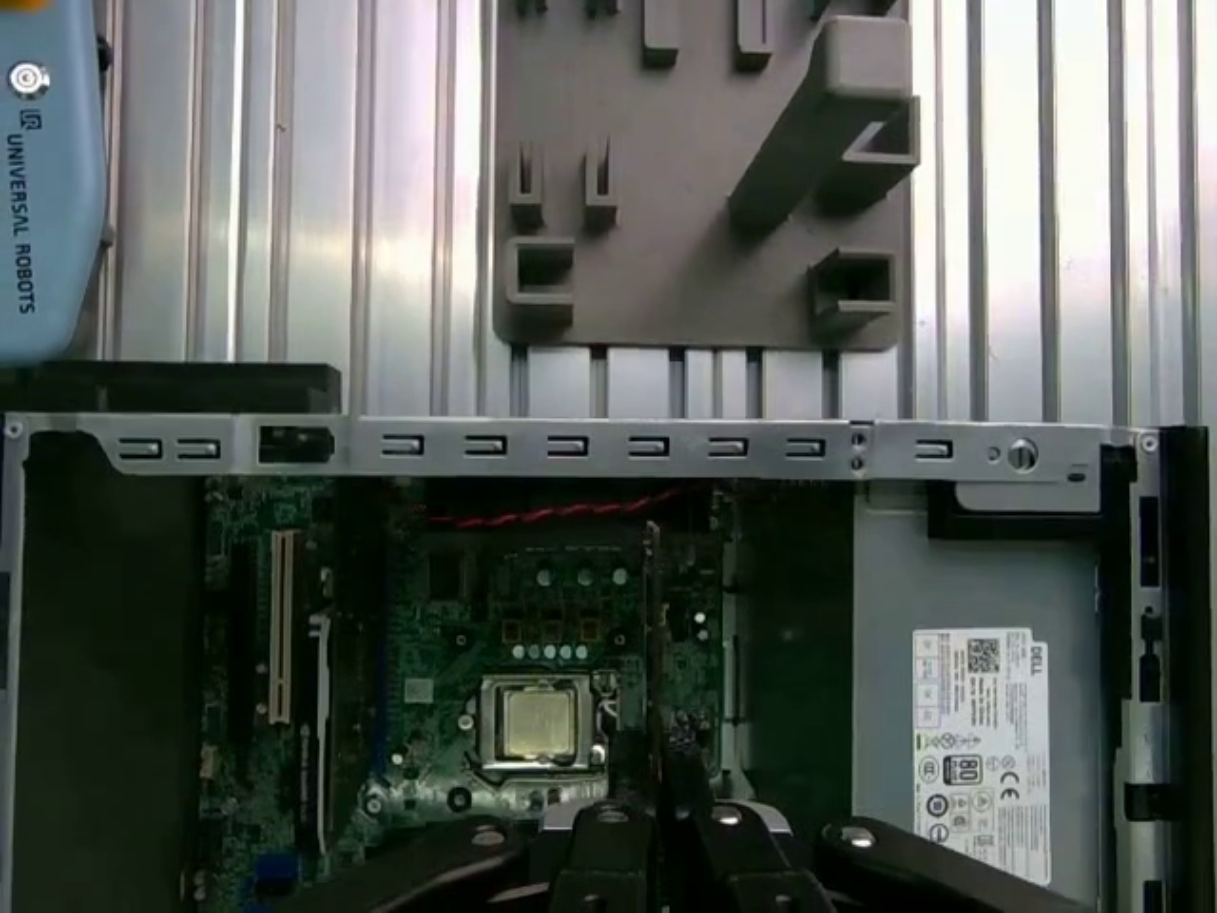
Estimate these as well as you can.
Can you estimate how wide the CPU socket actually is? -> About 2.1 inches, judging by the image.
